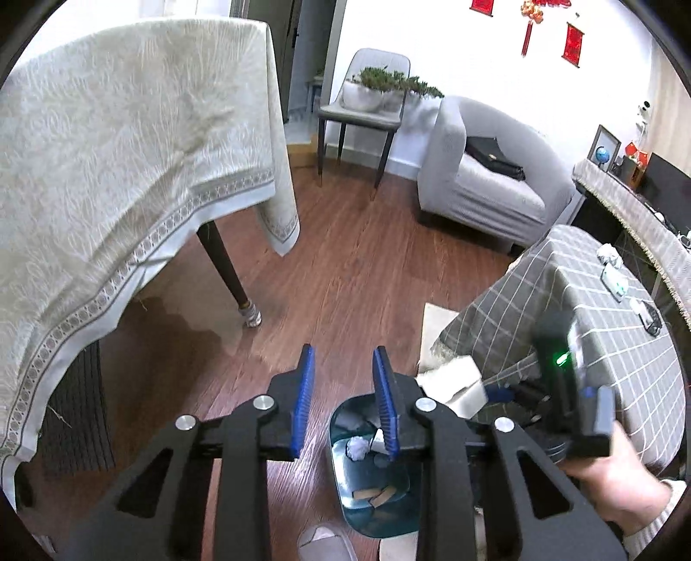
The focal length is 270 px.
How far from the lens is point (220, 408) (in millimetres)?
555

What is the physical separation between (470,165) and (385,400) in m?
1.227

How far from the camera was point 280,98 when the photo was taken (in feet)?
6.897

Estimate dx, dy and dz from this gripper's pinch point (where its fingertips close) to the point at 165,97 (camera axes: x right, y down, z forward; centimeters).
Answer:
(-17.8, -22.4, 3.8)

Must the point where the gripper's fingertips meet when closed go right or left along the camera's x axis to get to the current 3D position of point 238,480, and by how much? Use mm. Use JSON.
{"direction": "left", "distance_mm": 24}

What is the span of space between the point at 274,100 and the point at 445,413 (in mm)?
423

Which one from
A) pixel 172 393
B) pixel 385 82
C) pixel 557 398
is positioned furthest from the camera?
pixel 385 82

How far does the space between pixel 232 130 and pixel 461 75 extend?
1.556 m

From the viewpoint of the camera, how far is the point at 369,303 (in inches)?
33.85

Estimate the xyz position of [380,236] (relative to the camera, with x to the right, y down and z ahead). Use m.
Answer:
(0.160, -0.211, 1.123)

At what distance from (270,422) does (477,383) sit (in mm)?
252

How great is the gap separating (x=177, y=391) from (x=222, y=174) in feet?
1.846

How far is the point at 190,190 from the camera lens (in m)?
0.279

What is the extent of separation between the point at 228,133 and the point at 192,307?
623 mm

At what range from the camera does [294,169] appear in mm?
1498

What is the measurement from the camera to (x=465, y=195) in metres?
1.016

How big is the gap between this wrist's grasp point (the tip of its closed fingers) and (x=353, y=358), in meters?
0.608

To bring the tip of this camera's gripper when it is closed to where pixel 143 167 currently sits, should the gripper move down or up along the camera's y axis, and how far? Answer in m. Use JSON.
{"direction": "up", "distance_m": 0.153}

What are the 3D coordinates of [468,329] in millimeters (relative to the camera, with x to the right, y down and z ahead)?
(222, 77, 430)

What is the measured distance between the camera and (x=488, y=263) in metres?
1.126

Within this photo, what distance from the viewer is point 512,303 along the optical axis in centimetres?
33.1

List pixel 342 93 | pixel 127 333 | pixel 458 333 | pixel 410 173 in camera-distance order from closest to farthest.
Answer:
pixel 458 333 < pixel 127 333 < pixel 342 93 < pixel 410 173

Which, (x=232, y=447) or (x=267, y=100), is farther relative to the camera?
(x=267, y=100)

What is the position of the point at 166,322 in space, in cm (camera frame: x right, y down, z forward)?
(-54.9, 11.4, 68.3)

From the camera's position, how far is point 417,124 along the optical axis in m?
1.393
